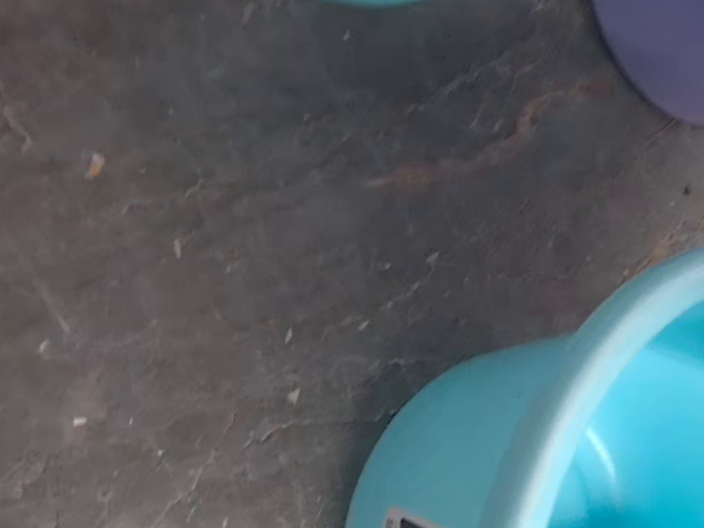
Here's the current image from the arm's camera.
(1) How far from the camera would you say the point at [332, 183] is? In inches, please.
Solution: 13.4 inches, roughly.
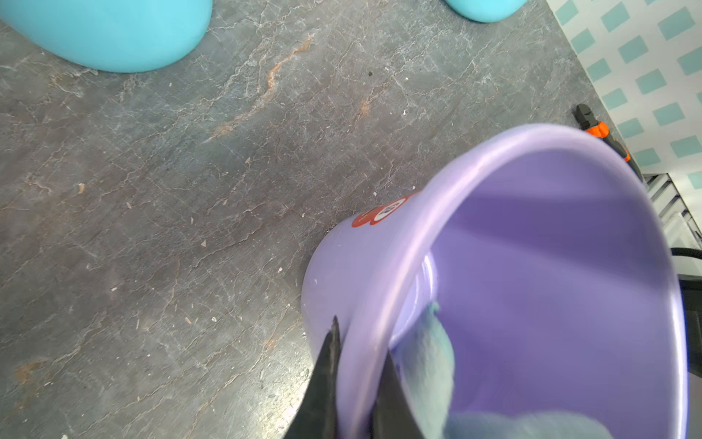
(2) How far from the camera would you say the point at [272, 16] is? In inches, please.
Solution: 11.6 inches, roughly.
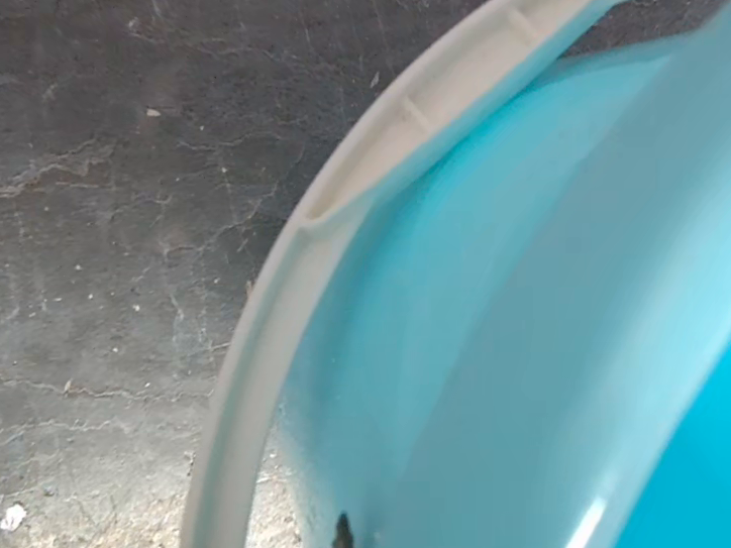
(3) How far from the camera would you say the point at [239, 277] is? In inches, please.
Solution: 9.7 inches, roughly.
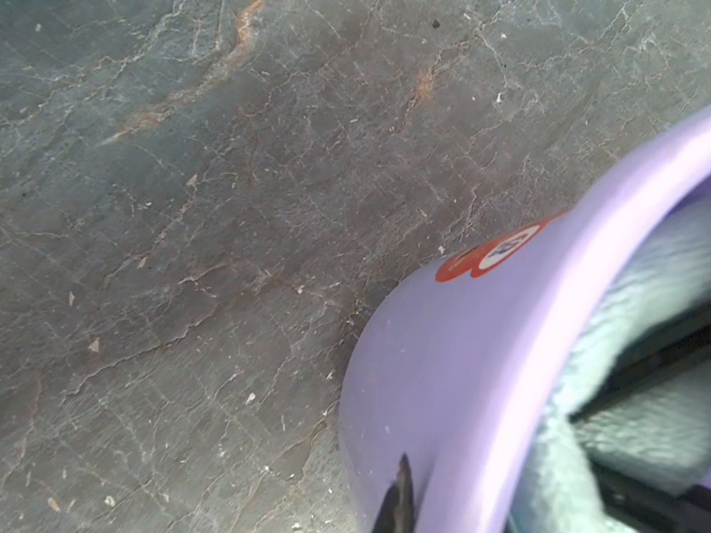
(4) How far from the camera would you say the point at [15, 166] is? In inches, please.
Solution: 10.5 inches, roughly.
